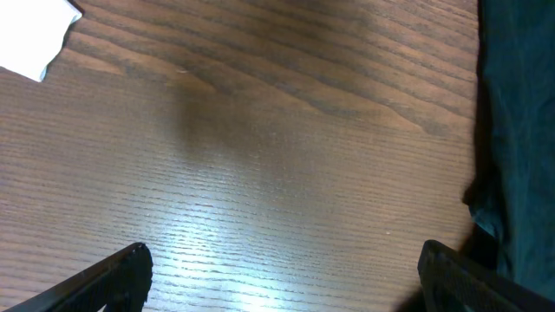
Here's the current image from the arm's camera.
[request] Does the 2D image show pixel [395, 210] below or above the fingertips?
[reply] above
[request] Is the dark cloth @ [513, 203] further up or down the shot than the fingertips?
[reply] up
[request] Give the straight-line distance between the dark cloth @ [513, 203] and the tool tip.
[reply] roughly 238mm
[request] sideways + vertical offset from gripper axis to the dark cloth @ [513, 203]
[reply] right: 195mm; down: 65mm
